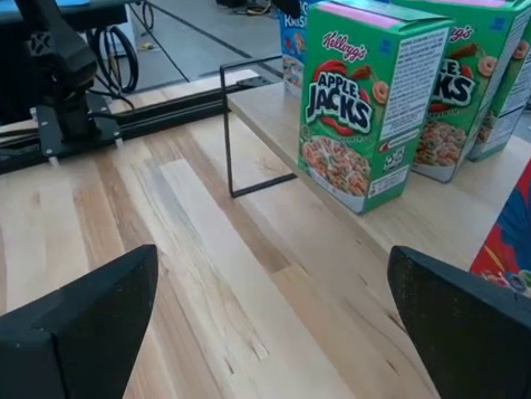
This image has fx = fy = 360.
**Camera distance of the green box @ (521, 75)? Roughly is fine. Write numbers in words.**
two hundred fifty-one millimetres

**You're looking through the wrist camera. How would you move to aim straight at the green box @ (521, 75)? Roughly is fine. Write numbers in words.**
right: one hundred eighty-five millimetres; up: fifty millimetres

